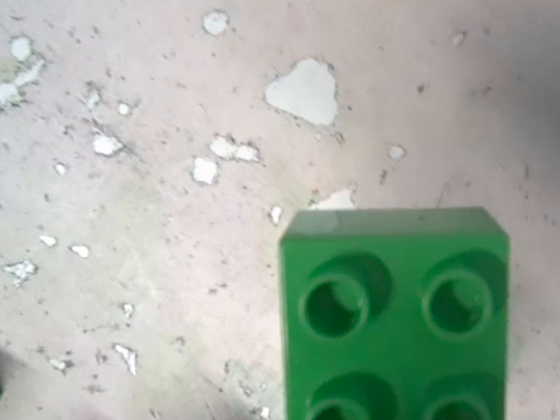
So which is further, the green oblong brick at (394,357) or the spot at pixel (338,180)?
The spot at pixel (338,180)
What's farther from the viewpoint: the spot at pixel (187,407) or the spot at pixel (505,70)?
The spot at pixel (187,407)
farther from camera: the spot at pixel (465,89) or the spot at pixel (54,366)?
The spot at pixel (54,366)
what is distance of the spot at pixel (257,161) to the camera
179 mm
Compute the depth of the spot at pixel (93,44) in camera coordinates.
181 mm
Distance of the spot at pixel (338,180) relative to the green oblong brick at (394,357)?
101 mm
